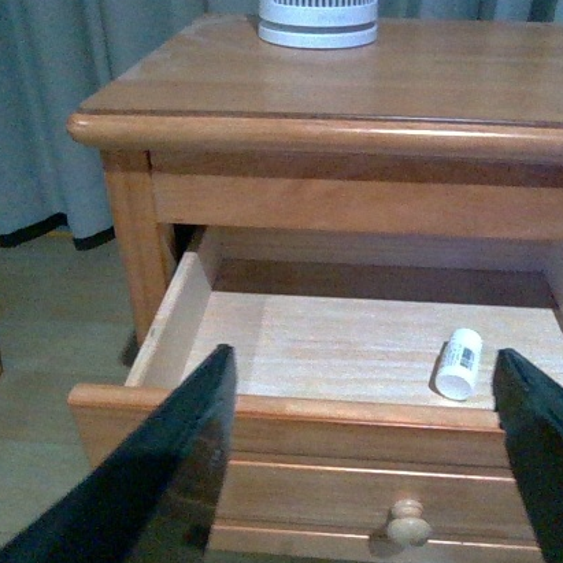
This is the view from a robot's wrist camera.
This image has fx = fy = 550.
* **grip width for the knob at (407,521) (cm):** 2.2
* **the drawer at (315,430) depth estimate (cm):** 28.5
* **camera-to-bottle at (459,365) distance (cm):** 41.7
